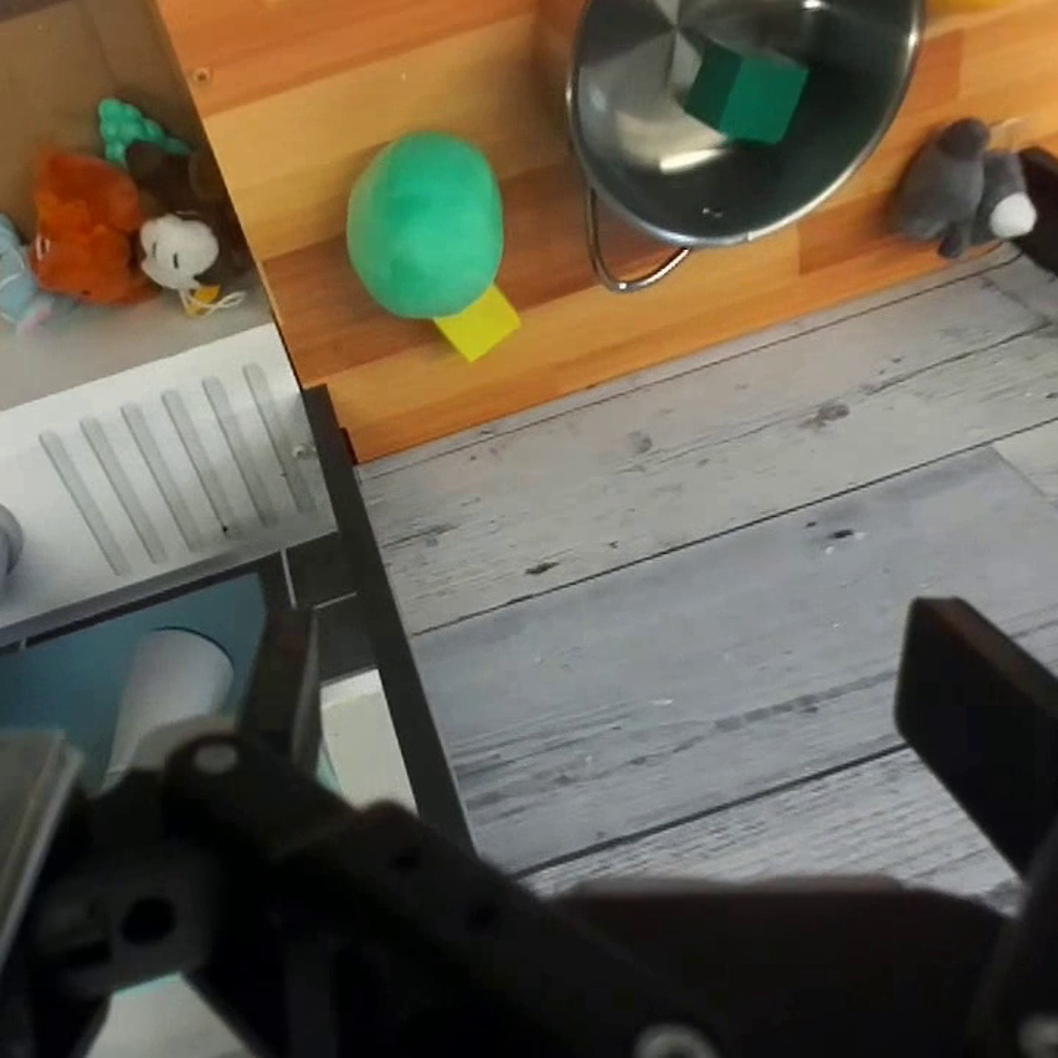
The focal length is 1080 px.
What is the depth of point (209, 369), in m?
0.461
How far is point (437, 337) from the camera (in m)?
0.465
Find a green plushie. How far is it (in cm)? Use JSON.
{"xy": [423, 200], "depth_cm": 37.9}
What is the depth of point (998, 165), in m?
0.451
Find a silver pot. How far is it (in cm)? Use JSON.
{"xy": [704, 188], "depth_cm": 42.2}
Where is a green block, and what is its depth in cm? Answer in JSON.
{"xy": [750, 83], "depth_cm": 39.3}
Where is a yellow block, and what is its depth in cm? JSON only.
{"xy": [476, 328], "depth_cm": 43.8}
